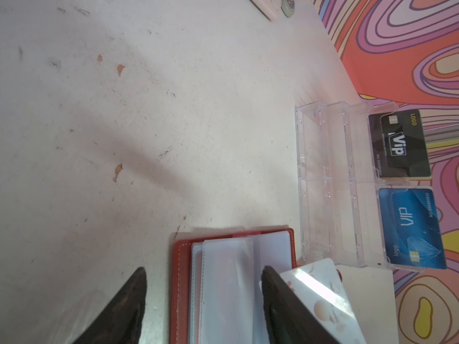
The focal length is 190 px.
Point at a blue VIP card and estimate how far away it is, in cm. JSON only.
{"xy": [414, 246], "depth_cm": 23.1}
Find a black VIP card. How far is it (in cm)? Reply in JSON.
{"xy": [401, 158], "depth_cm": 25.1}
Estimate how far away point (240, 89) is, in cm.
20.6
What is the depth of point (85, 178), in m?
0.107
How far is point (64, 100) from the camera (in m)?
0.106
